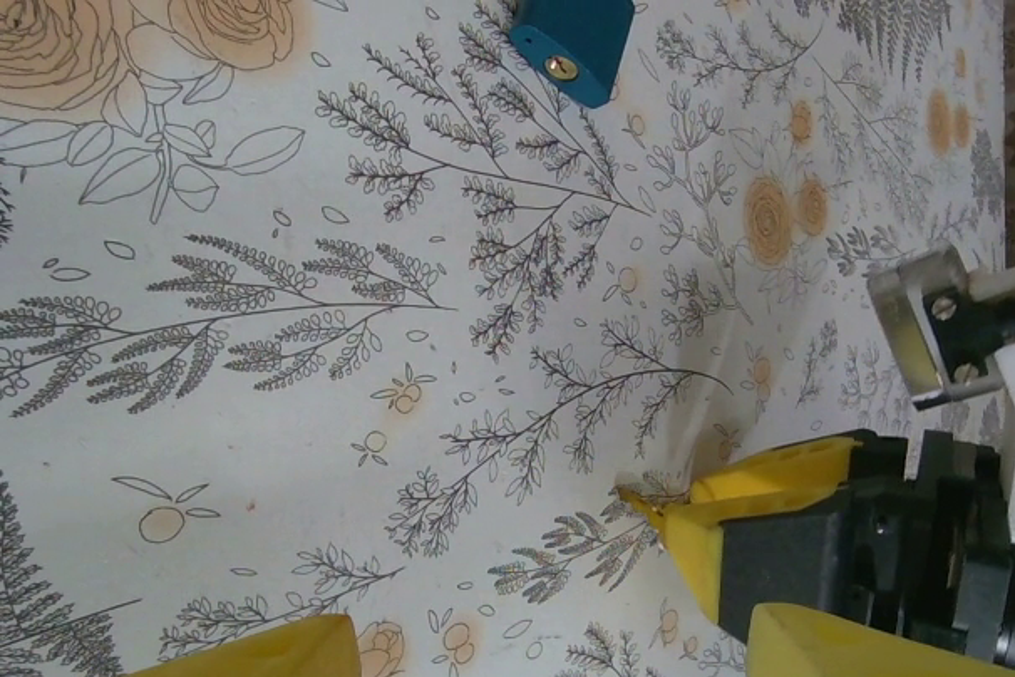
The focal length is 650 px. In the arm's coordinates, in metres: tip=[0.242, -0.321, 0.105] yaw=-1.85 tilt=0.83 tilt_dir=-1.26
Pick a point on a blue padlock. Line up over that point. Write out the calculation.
Blue padlock: at (571, 41)
Going straight down, the gripper lands at: (309, 538)
Offset right in the picture ≈ 0.073 m
Offset up in the picture ≈ 0.137 m
Picture right, in the arm's axes = (cos(yaw), sin(yaw)) = (cos(-1.85), sin(-1.85)) = (-0.276, -0.961)
Picture up, in the arm's axes = (-sin(yaw), cos(yaw)) = (0.961, -0.276)
Move = offset right · picture right + offset up · picture up = 0.073 · (-0.276, -0.961) + 0.137 · (0.961, -0.276) = (0.112, -0.108) m
Target = tip + move = (0.242, -0.321) + (0.112, -0.108) = (0.354, -0.429) m
Distance to move = √(0.112² + (-0.108)²) = 0.156 m
Lined up before moving (within 0.02 m)? 0.156 ≥ 0.02, so no
